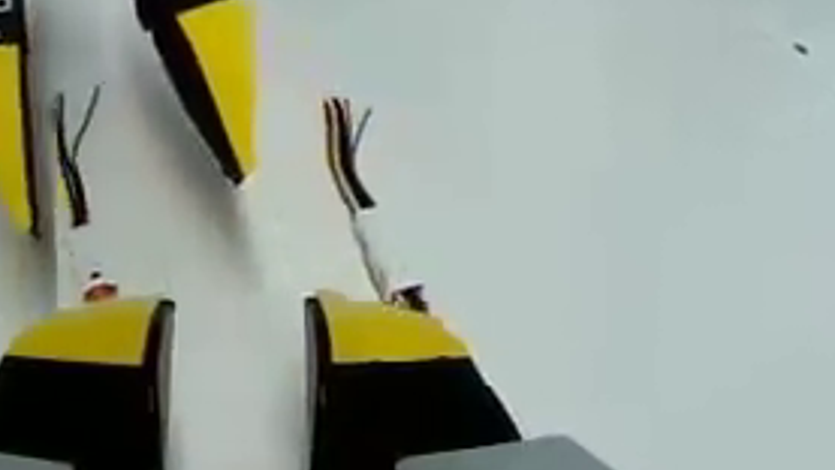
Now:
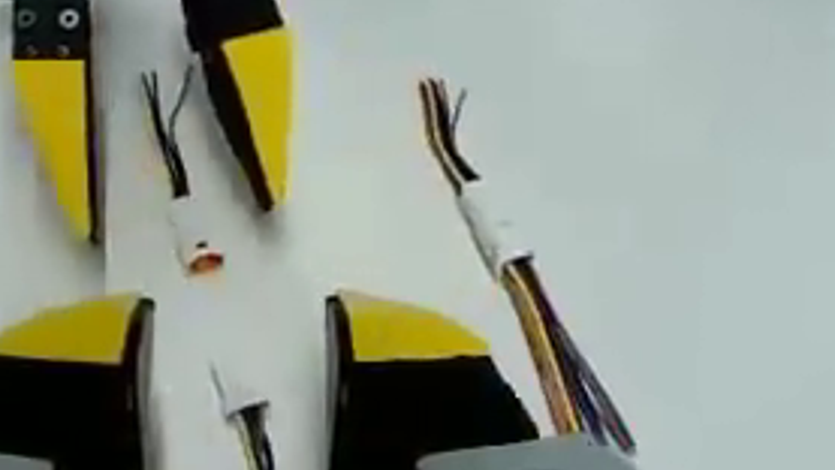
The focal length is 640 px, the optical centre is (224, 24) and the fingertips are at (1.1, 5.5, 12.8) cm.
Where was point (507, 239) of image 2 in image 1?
[396, 268]
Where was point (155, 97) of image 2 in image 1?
[61, 122]
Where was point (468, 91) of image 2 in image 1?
[375, 109]
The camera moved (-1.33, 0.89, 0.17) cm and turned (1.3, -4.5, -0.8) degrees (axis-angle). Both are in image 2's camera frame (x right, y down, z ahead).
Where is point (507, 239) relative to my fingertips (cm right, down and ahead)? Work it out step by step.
Same point in image 1: (396, 268)
Lens distortion: too large to triangulate
Estimated depth ≈ 16.0 cm
Right of the camera ≈ 8.0 cm
Down from the camera ≈ 6.1 cm
From the fingertips = (right, down, depth) - fingertips = (8.0, 6.1, 16.0) - (1.1, 5.5, 12.8) = (6.9, 0.6, 3.2) cm
Between the fingers? no
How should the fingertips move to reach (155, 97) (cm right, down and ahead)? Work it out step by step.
Same point in image 1: (61, 122)
Lens distortion: too large to triangulate
Estimated depth ≈ 23.7 cm
Right of the camera = (x - centre x) * depth / focal length = (155 - 224) * 23.7 / 640 = -2.6 cm
Down from the camera = (y - centre y) * depth / focal length = (97 - 24) * 23.7 / 640 = 2.7 cm
From the fingertips = (right, down, depth) - fingertips = (-2.6, 2.7, 23.7) - (1.1, 5.5, 12.8) = (-3.7, -2.8, 10.9) cm
Between the fingers? no
